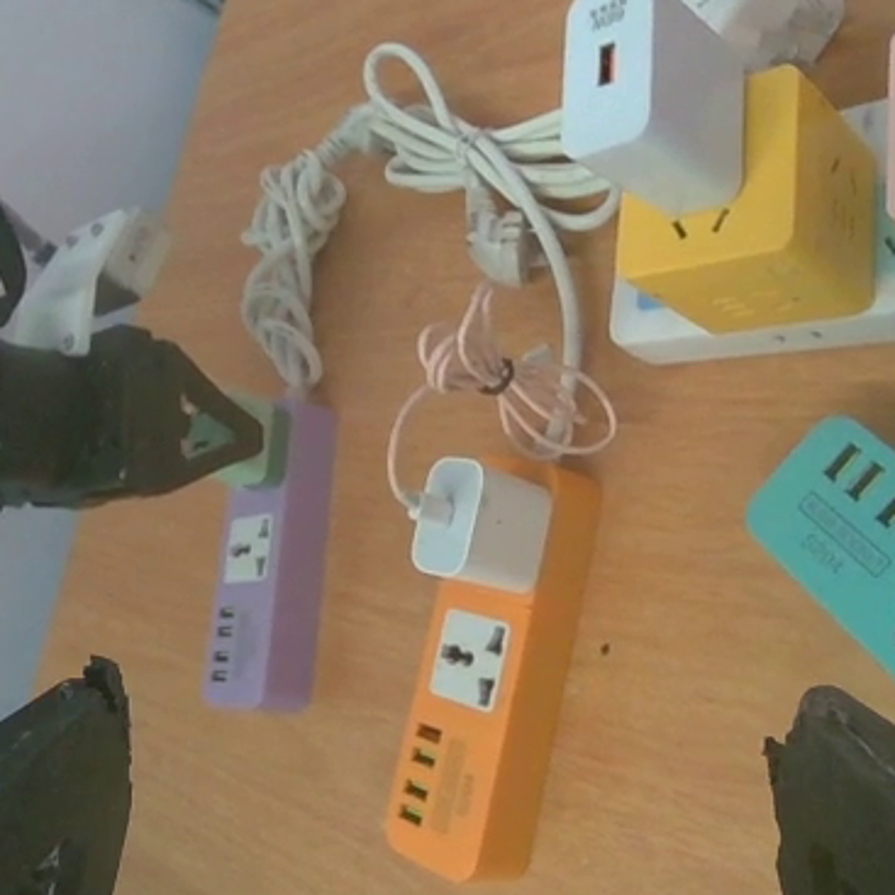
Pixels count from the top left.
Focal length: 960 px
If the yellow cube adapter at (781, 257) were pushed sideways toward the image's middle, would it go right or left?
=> left
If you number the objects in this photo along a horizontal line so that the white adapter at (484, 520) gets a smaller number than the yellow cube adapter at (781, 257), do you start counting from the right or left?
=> left
